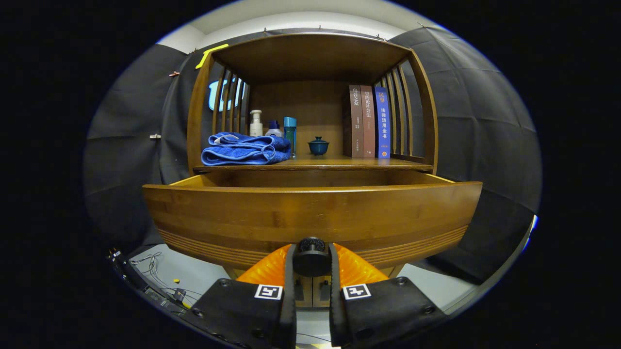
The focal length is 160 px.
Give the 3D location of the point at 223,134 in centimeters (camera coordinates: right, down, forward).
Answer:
(-21.4, -12.7, 31.6)

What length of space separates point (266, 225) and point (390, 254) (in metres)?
0.161

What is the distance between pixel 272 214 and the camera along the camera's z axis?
0.159 meters

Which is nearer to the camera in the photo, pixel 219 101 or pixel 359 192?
pixel 359 192

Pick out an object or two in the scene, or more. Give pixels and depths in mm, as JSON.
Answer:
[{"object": "countertop", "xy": [339, 163], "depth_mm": 289}, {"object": "drawer", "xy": [310, 213], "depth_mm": 159}]

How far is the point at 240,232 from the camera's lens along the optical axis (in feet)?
0.537

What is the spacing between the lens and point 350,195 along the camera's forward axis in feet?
0.511

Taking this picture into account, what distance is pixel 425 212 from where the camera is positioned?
161 millimetres

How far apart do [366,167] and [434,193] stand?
13.5cm

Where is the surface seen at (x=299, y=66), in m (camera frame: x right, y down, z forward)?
(-0.050, -0.449, 0.405)

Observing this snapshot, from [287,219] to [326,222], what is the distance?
41 millimetres

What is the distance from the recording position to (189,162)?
0.868 feet

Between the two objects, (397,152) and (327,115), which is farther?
(327,115)

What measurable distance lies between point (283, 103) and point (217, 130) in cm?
31.5

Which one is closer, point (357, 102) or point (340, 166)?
point (340, 166)

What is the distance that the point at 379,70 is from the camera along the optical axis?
39.3 cm

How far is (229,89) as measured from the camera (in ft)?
1.227

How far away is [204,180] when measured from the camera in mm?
283
